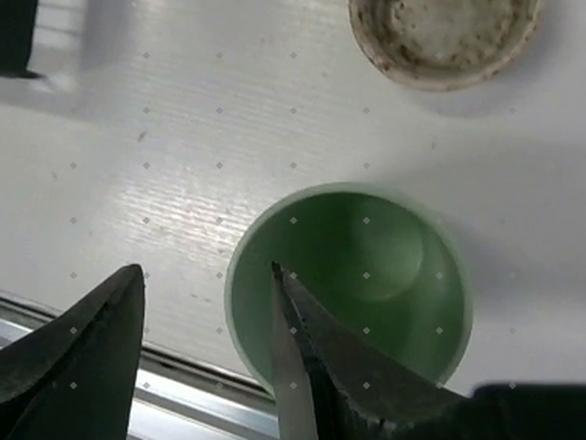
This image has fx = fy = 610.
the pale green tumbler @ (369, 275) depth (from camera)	29.7 cm
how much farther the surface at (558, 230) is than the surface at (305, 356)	18.8 cm
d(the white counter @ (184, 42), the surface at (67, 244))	13.0 cm
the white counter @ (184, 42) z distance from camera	30.5 cm
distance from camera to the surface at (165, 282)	32.3 cm
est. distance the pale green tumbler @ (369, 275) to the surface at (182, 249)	9.7 cm
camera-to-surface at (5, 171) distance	33.7 cm
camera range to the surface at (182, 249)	31.8 cm
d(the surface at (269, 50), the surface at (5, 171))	16.9 cm
